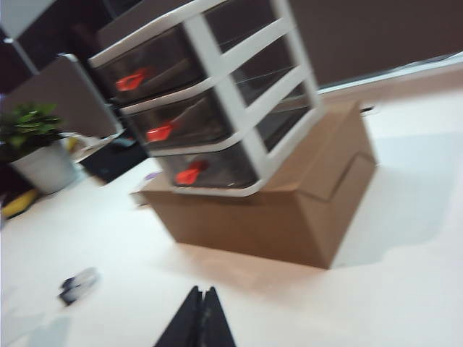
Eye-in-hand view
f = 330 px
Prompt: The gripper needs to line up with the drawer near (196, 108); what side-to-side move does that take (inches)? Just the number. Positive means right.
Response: -1.0

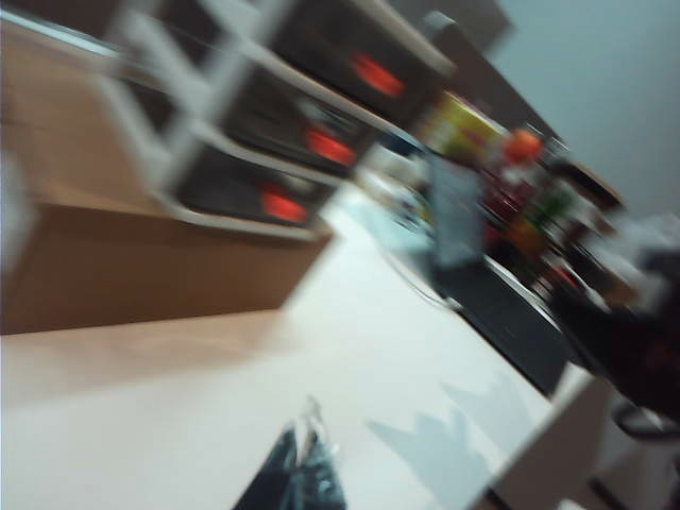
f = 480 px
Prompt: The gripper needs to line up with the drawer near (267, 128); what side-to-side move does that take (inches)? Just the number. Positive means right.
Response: -1.6

